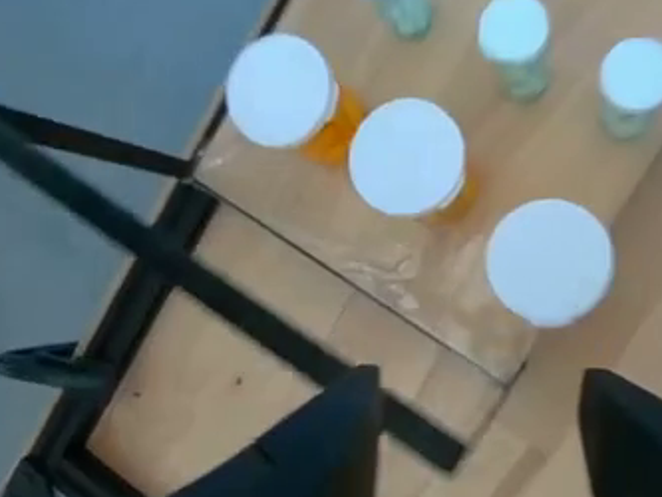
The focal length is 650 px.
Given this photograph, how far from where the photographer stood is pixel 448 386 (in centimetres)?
34.6

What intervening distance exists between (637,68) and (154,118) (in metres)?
1.39

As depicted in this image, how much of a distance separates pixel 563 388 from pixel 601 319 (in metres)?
0.04

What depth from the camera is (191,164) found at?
357mm

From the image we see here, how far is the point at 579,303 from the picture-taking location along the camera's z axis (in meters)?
0.22

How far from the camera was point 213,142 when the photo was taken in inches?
13.89

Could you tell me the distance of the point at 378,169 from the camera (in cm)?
24.9

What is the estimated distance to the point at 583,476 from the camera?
317 millimetres

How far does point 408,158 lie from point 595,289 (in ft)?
0.28

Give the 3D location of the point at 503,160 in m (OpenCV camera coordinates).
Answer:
(0.082, -0.042, 0.299)

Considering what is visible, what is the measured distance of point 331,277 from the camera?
37.4 centimetres

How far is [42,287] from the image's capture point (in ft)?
5.16

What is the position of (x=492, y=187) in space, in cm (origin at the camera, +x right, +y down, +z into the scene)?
(7.7, -2.9, 30.0)

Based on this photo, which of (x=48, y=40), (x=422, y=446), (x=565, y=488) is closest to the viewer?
(x=422, y=446)

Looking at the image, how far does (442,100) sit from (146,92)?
1317mm

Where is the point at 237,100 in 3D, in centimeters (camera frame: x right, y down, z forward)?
(-3.6, -5.9, 27.3)

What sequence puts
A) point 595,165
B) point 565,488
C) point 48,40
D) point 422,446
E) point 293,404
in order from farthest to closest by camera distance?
point 48,40
point 293,404
point 565,488
point 595,165
point 422,446

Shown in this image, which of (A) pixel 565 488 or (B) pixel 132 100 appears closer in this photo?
(A) pixel 565 488

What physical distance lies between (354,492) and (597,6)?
0.913 ft

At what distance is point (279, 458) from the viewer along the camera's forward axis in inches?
2.84

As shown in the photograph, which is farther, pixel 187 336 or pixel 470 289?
pixel 187 336

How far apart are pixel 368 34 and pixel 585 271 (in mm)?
169

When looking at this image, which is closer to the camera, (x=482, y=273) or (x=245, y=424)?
(x=482, y=273)
